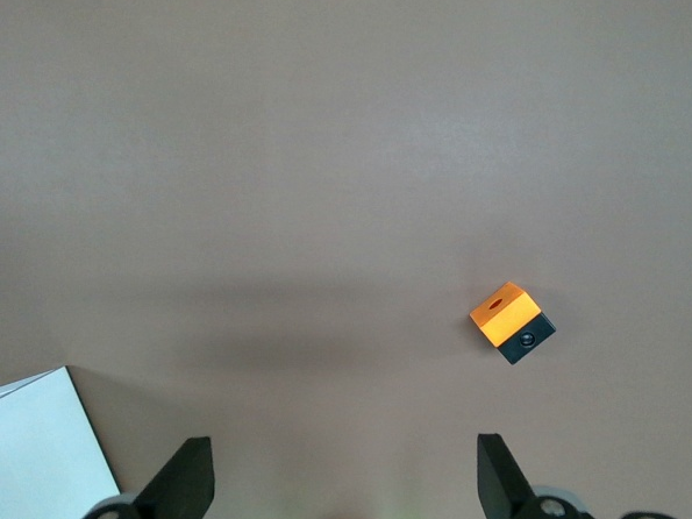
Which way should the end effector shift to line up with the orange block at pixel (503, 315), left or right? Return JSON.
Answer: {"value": "right"}
